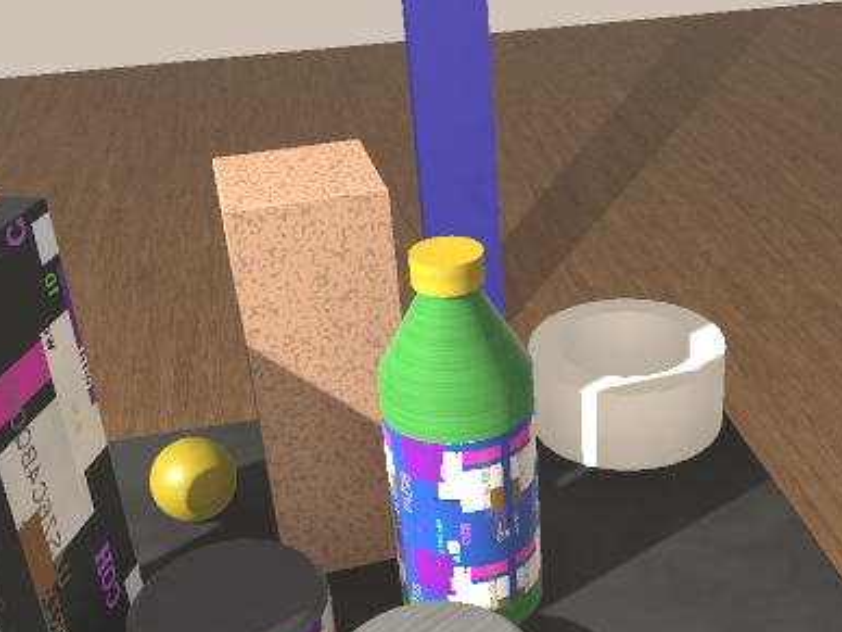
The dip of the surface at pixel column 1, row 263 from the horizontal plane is 90 degrees.
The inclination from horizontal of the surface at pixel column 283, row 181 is 0 degrees.
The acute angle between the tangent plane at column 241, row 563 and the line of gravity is 90 degrees.
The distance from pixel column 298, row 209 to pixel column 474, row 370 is 98 millimeters.
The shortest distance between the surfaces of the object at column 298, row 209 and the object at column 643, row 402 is 84 millimeters.
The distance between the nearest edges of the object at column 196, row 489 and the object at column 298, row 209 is 16 millimeters.
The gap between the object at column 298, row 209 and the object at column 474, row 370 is 5 millimeters.
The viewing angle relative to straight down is 63 degrees.
